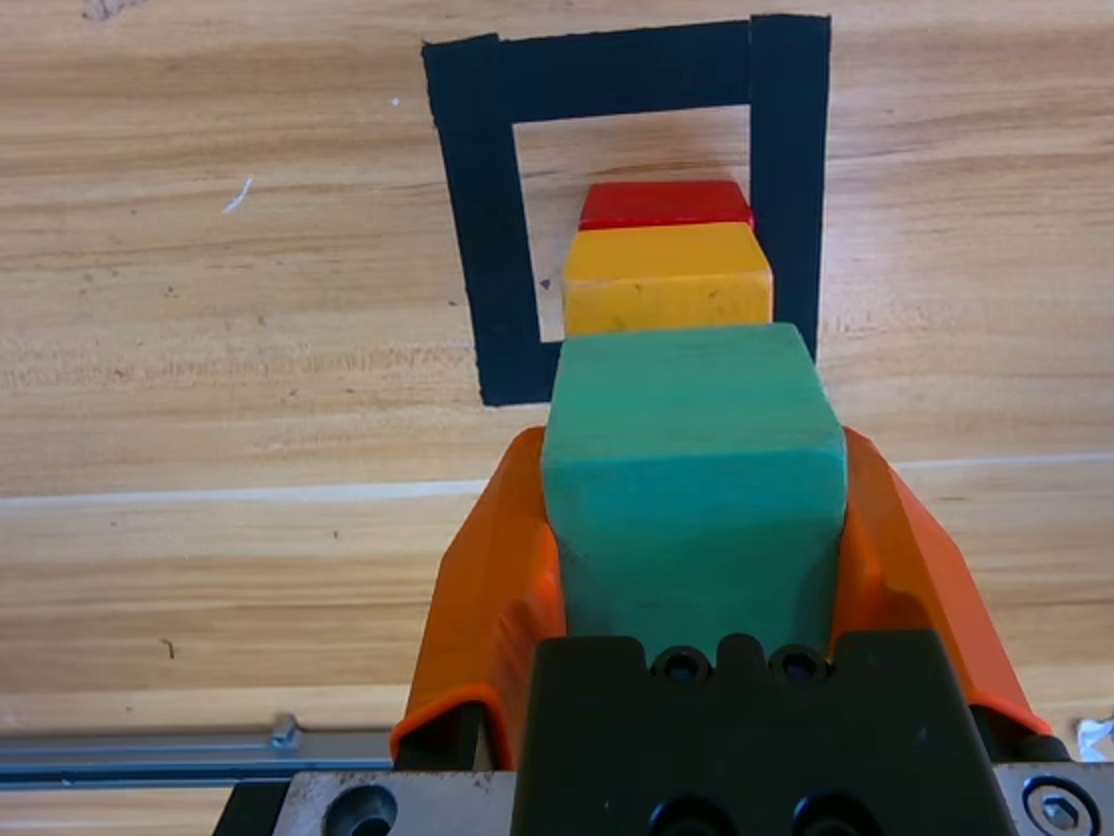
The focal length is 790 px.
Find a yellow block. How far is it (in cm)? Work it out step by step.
Pixel: (677, 275)
Edges: (564, 284), (771, 271)
Apparent size = √((771 - 564)² + (284 - 271)²) = 207 px
True size ≈ 3.8 cm
Distance = focal length · true size / apparent size = 790 · 3.8 / 207 = 14.5 cm
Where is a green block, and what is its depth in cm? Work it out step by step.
Pixel: (695, 475)
Edges: (546, 502), (847, 486)
Apparent size = √((847 - 546)² + (502 - 486)²) = 301 px
True size ≈ 4.4 cm
Distance = focal length · true size / apparent size = 790 · 4.4 / 301 = 11.5 cm
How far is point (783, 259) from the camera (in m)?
0.221
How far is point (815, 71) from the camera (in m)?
0.199
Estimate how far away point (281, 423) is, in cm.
25.0
